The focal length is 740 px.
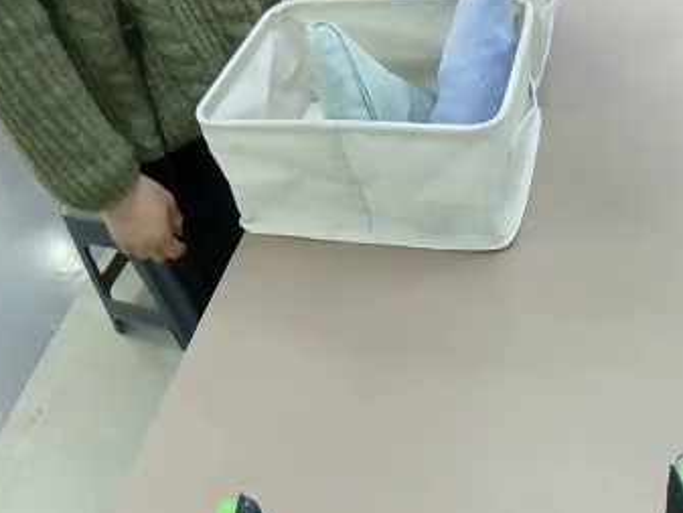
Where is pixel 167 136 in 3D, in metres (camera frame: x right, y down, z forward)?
(-0.198, -0.136, 0.815)

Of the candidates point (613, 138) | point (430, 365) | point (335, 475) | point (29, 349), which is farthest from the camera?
point (29, 349)

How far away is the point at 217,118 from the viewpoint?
674 mm

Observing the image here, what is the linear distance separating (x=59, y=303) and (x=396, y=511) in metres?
1.740

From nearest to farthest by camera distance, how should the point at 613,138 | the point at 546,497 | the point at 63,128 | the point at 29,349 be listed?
the point at 546,497
the point at 63,128
the point at 613,138
the point at 29,349

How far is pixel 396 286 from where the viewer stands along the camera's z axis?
64.9 cm

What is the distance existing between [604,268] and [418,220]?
0.170m

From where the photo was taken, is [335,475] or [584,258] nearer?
[335,475]

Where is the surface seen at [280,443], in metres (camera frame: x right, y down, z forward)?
(-0.049, 0.148, 0.571)

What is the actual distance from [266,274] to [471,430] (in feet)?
0.835

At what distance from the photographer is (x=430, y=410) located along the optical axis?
0.561m

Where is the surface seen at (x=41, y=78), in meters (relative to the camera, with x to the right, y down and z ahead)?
(-0.275, -0.164, 0.623)

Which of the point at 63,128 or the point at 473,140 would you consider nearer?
the point at 473,140

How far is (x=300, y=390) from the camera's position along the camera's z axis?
60.1cm

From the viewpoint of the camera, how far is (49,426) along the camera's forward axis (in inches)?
67.81

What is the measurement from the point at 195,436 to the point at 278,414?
73mm

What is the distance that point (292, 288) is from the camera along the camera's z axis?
0.673m

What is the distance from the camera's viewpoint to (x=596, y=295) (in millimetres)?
595

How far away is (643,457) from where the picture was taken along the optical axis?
493 mm

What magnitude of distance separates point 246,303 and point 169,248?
0.173m

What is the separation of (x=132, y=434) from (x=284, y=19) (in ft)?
3.924

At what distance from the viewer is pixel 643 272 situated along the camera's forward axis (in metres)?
0.600

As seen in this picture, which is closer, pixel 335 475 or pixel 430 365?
pixel 335 475
